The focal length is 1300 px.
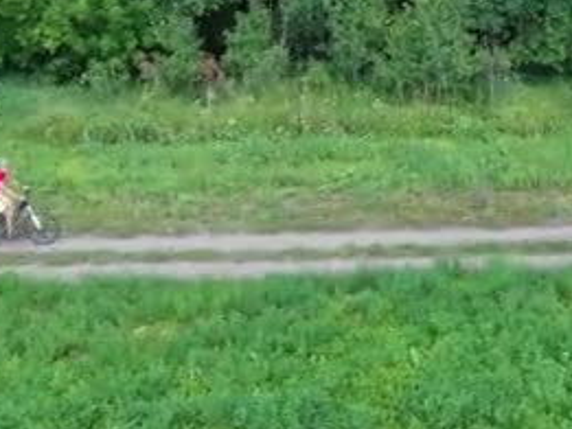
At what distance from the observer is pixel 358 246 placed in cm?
1705

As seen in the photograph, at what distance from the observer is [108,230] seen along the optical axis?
17.8m

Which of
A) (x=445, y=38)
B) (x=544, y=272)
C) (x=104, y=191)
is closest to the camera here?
(x=544, y=272)

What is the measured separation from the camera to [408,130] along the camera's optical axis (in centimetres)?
2206

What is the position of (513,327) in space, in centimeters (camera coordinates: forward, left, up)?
(1420, -250, -124)

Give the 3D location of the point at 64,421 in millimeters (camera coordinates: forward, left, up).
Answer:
(12757, 2154, -2015)

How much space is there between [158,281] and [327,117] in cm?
725

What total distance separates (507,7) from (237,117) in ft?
20.9

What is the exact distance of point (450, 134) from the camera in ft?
72.0

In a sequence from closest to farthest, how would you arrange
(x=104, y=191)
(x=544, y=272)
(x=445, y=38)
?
1. (x=544, y=272)
2. (x=104, y=191)
3. (x=445, y=38)

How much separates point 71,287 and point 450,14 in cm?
1118

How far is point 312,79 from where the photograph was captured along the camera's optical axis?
24.8 m

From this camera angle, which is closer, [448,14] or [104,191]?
[104,191]

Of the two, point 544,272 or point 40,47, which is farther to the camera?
point 40,47

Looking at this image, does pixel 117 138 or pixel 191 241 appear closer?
pixel 191 241

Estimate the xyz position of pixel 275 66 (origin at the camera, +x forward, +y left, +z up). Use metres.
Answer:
(25.02, 0.21, 2.86)

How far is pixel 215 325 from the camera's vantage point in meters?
14.5

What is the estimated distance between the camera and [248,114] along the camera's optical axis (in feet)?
74.2

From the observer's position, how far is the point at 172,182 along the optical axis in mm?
19292

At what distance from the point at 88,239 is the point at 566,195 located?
6771 millimetres

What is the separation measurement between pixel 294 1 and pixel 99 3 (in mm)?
3905

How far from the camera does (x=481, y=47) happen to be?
25589 millimetres

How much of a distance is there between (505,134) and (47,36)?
9.68m
